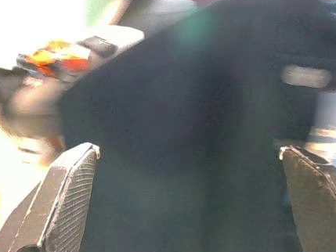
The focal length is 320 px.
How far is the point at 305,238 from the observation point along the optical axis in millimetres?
96

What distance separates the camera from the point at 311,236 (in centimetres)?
9.1

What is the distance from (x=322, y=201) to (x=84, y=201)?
65 mm

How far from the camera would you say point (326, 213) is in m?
0.08

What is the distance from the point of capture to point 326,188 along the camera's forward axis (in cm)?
8.2

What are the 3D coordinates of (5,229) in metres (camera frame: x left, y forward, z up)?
(0.036, 0.071, -0.023)

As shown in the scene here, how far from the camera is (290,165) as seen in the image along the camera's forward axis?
0.11 meters

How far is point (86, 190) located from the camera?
94 mm

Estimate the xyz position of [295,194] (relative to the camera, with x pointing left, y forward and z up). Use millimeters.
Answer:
(-40, 100, -21)

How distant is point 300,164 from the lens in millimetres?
98

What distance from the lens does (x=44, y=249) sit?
0.227ft

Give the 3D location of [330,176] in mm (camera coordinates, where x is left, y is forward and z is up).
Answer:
(-42, 82, -13)

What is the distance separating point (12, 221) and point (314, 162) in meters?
0.08

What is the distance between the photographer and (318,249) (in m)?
0.09
